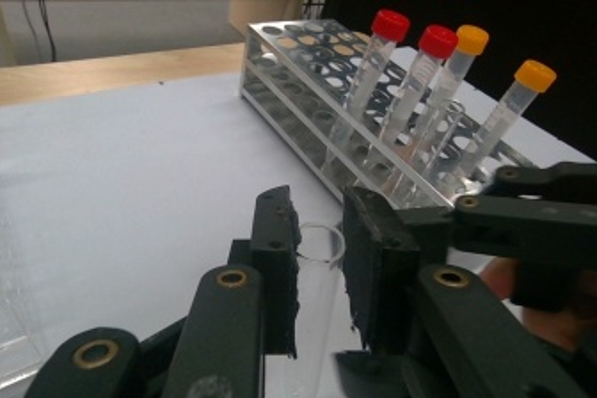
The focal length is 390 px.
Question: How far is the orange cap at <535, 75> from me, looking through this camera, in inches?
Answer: about 9.3 in

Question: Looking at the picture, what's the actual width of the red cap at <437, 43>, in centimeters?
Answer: about 2.0 cm

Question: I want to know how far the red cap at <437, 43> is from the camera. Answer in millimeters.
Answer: about 228 mm

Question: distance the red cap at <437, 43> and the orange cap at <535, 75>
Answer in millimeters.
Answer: about 67 mm

